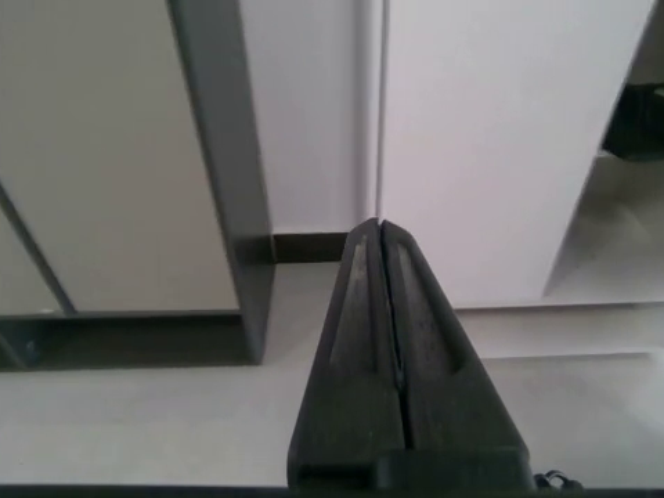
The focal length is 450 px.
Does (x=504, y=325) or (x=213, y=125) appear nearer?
(x=213, y=125)

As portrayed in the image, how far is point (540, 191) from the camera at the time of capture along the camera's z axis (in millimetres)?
497

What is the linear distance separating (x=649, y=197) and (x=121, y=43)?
2.434 ft

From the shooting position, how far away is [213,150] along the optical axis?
0.471 metres

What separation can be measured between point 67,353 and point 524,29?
734mm

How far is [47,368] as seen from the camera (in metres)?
0.683

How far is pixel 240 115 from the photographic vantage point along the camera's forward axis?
598 mm

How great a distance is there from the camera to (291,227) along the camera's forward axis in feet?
2.710

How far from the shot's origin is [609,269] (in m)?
0.637

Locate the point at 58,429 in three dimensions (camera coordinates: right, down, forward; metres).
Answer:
(-0.377, 0.250, 0.625)

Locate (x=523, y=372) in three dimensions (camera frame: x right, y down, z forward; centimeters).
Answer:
(28.8, 18.6, 66.7)

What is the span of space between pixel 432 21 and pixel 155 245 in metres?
0.381

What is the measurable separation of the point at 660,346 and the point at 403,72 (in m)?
0.580

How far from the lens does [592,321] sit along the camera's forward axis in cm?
69.2

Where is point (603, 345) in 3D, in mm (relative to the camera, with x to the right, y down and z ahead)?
(414, 146, 671)

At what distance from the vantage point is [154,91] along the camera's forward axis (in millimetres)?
427

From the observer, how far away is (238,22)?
23.82 inches

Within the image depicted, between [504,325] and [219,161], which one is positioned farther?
[504,325]

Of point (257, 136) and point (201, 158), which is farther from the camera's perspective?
point (257, 136)

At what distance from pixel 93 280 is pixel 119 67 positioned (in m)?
0.276

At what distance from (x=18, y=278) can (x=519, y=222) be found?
0.610 meters
